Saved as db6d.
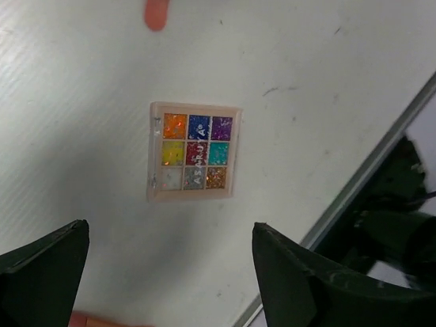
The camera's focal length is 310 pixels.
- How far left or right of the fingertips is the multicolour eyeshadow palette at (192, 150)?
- Right 1.4 centimeters
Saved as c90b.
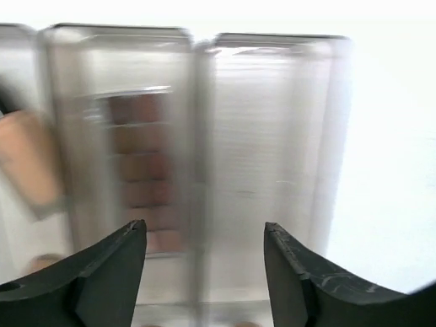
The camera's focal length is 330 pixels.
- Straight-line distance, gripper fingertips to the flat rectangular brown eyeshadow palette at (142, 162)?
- 11.6 centimeters
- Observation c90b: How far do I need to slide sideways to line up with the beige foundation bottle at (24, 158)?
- Left 11.6 centimeters
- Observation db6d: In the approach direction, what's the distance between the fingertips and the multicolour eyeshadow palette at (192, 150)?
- 9.2 centimeters
